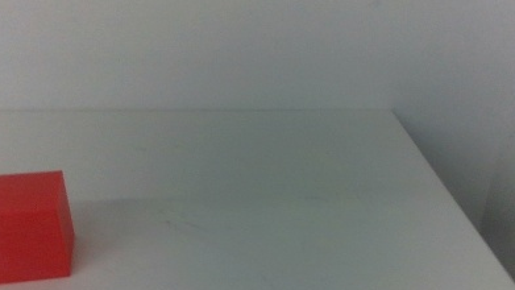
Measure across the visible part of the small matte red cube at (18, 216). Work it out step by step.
True size ~ 6.8 cm
Opposite edges: (14, 174), (25, 280)
Size in pixels = sqrt((25 - 14)**2 + (280 - 174)**2) = 107 px
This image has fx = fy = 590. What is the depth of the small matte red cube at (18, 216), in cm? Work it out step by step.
Distance = focal length * true size / size in pixels = 590 * 6.8 / 107 = 37.5 cm
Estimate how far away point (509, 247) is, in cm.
67.9
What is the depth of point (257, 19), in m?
0.593
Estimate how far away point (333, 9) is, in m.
0.597
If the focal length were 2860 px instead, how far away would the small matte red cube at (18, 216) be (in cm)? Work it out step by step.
Distance = focal length * true size / size in pixels = 2860 * 6.8 / 107 = 181.8 cm
